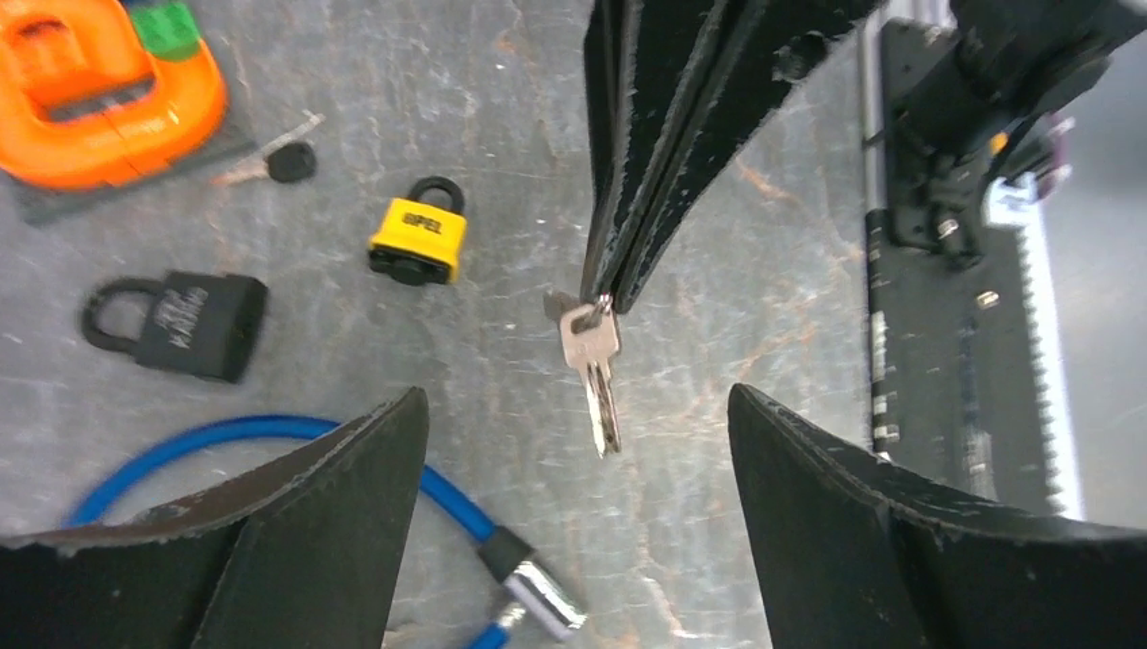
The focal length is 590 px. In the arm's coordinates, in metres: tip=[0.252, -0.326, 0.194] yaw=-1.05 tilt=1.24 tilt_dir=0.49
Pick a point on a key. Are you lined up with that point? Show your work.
Key: pixel (595, 358)
Going straight down, the gripper lands at: (552, 475)
Gap right in the picture ≈ 0.006 m
Gap up in the picture ≈ 0.013 m
Picture right, in the arm's axes = (cos(yaw), sin(yaw)) = (cos(-1.05), sin(-1.05)) = (0.498, -0.867)
Picture up, in the arm's axes = (-sin(yaw), cos(yaw)) = (0.867, 0.498)
Move = gap right × picture right + gap up × picture up = 0.006 × (0.498, -0.867) + 0.013 × (0.867, 0.498) = (0.014, 0.001) m
New position = tip + move = (0.252, -0.326) + (0.014, 0.001) = (0.266, -0.325) m
Length of the move = √(0.014² + 0.001²) = 0.014 m
Lined up (within 0.02 m)? 0.014 < 0.02, so yes
